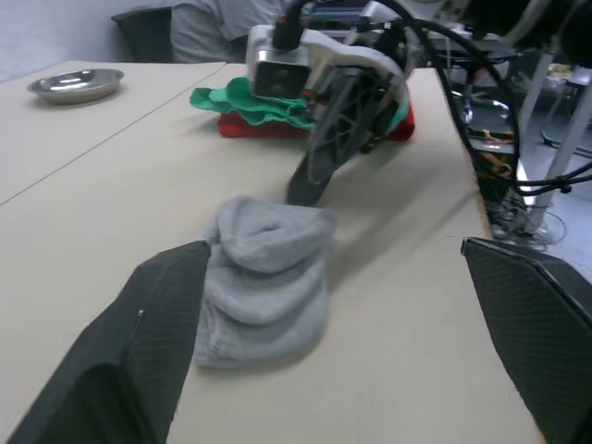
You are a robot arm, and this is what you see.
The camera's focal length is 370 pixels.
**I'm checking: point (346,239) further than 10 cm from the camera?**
Yes

